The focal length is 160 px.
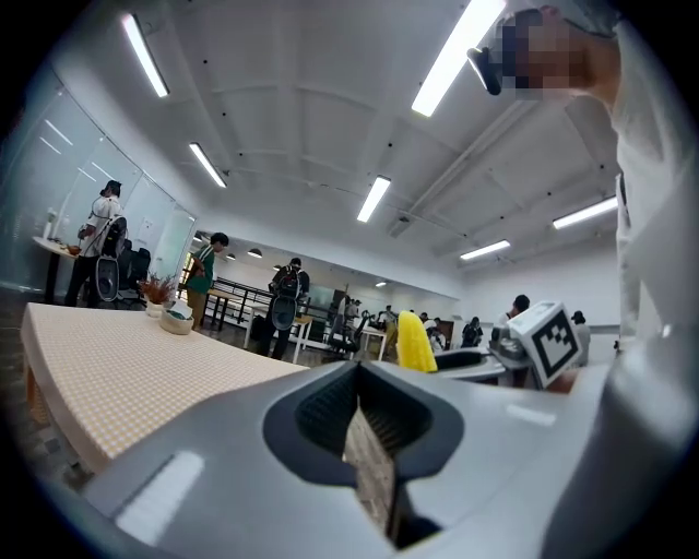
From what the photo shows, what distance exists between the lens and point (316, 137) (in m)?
2.366

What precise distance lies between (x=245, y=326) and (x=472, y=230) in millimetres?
5893

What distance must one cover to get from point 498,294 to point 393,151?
14.328ft

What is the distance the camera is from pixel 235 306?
368.4cm

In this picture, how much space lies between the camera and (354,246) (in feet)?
14.120

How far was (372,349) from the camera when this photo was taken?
14.389 ft

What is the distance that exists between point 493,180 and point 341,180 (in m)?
2.956

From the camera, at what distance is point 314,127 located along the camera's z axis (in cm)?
217.1

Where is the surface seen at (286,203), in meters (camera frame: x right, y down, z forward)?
(-1.769, -2.009, 4.051)

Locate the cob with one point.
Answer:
(415, 342)

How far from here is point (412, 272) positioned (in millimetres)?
4554

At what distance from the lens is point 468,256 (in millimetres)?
3314

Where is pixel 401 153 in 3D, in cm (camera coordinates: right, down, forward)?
(82.2, -209.4, 231.8)

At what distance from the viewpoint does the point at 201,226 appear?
3.495 m

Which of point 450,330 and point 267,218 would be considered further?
point 450,330

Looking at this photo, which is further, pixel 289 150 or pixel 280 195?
pixel 280 195

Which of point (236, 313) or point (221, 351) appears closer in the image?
point (221, 351)

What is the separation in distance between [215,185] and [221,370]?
5322 mm
